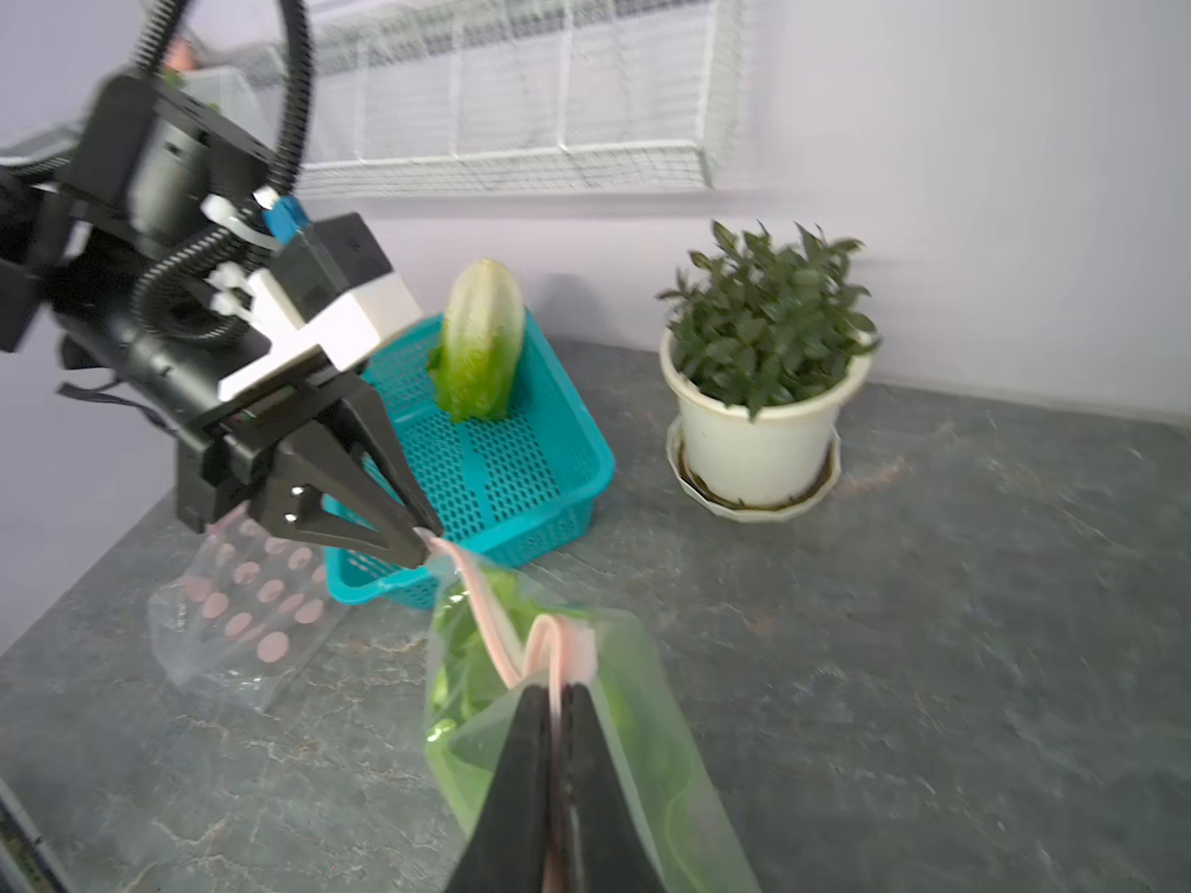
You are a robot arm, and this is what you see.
how far away is the round white plastic pot seen at (755, 460) from the camera in this shot
I need it in millimetres. Return JSON. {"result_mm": 427}
Not the length, the width: how wide is the cabbage seen at (481, 330), in millimetres? Return JSON. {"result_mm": 97}
How much distance separates the camera from the teal basket seen at (511, 478), in millimetres? Return JSON. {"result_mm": 584}
